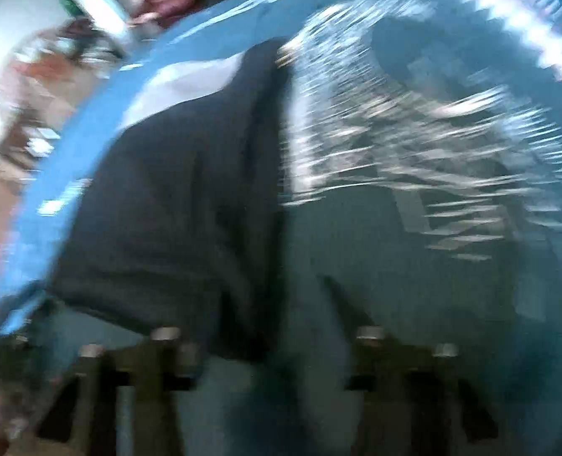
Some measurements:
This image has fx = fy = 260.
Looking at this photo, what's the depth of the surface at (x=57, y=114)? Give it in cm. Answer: 111.4
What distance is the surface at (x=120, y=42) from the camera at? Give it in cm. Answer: 150.2
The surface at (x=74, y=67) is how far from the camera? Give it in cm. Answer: 113.6
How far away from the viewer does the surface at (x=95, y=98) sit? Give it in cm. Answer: 56.3
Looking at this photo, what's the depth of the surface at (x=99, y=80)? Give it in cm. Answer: 133.9
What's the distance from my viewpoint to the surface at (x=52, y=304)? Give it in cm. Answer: 16.7
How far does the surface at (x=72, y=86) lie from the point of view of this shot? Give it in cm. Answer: 112.2
